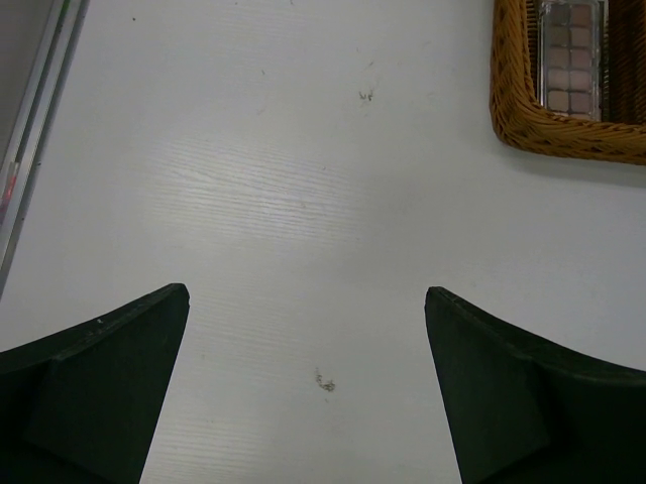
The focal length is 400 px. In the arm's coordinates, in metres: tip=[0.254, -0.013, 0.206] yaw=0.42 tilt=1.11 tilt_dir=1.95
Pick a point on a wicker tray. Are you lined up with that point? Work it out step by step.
Wicker tray: pixel (523, 125)
Spot straight below the gripper: (294, 318)
Error right in the image ~ 0.200 m
Error up in the image ~ 0.167 m
Image right, in the arm's axes = (cos(yaw), sin(yaw)) = (cos(0.42), sin(0.42)) = (0.913, 0.408)
Image up, in the arm's axes = (-sin(yaw), cos(yaw)) = (-0.408, 0.913)
Move = error right * image right + error up * image up = 0.200 * (0.913, 0.408) + 0.167 * (-0.408, 0.913) = (0.114, 0.234) m
New position = tip + move = (0.254, -0.013) + (0.114, 0.234) = (0.368, 0.221) m
Length of the move = sqrt(0.114**2 + 0.234**2) = 0.260 m
Lined up (within 0.02 m)? 0.260 >= 0.02, so no
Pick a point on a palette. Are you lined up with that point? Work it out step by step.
Palette: pixel (570, 24)
Spot straight below the gripper: (294, 318)
Error right in the image ~ 0.255 m
Error up in the image ~ 0.271 m
Image right, in the arm's axes = (cos(yaw), sin(yaw)) = (cos(0.42), sin(0.42)) = (0.913, 0.408)
Image up, in the arm's axes = (-sin(yaw), cos(yaw)) = (-0.408, 0.913)
Move = error right * image right + error up * image up = 0.255 * (0.913, 0.408) + 0.271 * (-0.408, 0.913) = (0.122, 0.351) m
New position = tip + move = (0.254, -0.013) + (0.122, 0.351) = (0.376, 0.338) m
Length of the move = sqrt(0.122**2 + 0.351**2) = 0.372 m
Lined up (within 0.02 m)? 0.372 >= 0.02, so no
